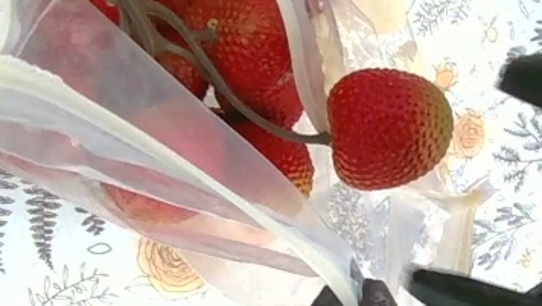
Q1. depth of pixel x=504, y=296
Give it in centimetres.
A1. Pixel x=504, y=296 sits about 14.4 centimetres away.

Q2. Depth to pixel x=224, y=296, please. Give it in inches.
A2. The depth is 12.2 inches.

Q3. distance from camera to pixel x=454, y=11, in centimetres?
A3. Pixel x=454, y=11 sits about 38.2 centimetres away.

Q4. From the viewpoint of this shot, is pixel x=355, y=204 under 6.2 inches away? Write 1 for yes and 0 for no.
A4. 0

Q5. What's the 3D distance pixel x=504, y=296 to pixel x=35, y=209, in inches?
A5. Roughly 7.7 inches.

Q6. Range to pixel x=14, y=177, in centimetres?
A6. Depth: 27.1 centimetres.

